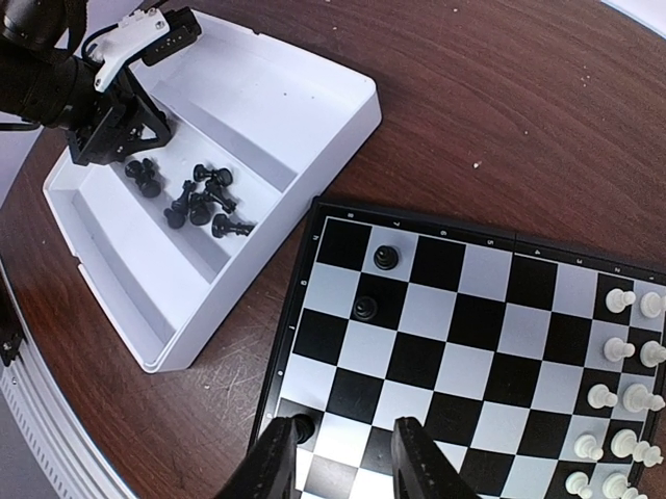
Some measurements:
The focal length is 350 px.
Estimate the camera's range to the point at [183, 377].
(1) 10.1 in
(2) 16.6 in
Answer: (1) 10.1 in
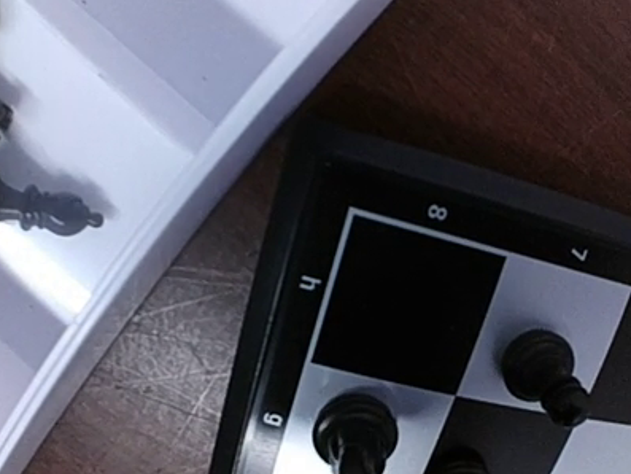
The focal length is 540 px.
Estimate the camera's range to the point at [255, 465].
(1) 3.0 in
(2) 4.5 in
(3) 1.3 in
(4) 2.0 in
Answer: (2) 4.5 in
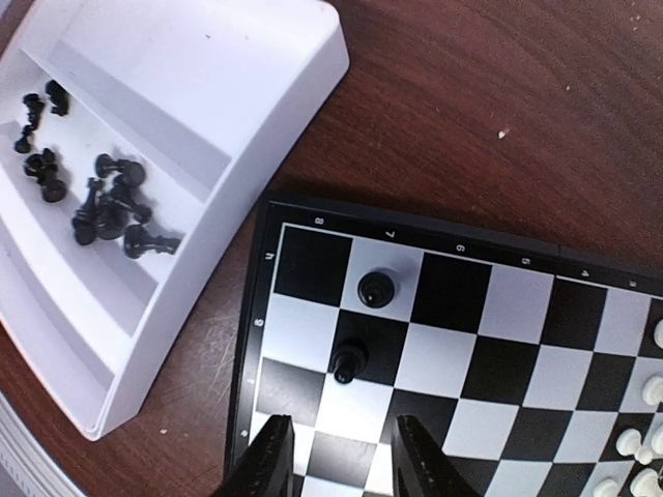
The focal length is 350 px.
Estimate the camera's range to the point at [220, 334].
(1) 13.8 in
(2) 7.1 in
Answer: (2) 7.1 in
